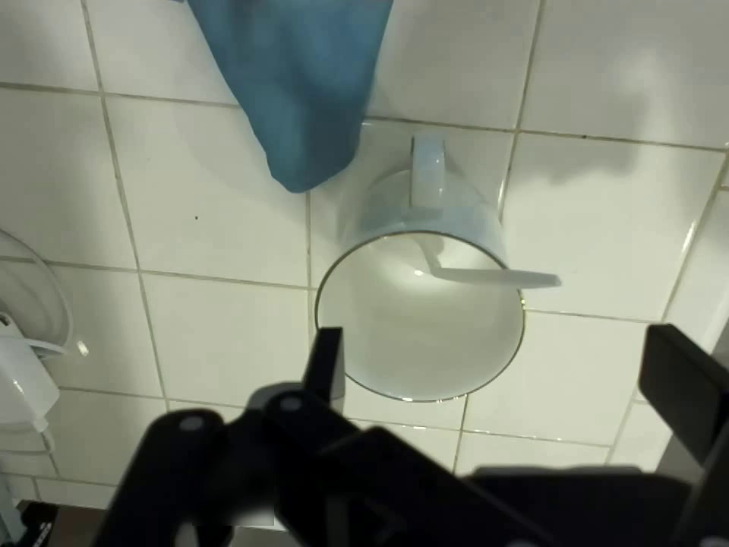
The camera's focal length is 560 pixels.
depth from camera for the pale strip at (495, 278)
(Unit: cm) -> 22.1 centimeters
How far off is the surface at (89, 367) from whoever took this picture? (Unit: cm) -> 41.8 centimeters
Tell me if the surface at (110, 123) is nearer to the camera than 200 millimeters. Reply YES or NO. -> NO
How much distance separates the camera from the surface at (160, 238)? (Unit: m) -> 0.352 meters
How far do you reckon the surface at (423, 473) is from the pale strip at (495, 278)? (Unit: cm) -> 14.4 centimeters
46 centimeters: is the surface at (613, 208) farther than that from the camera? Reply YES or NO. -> NO
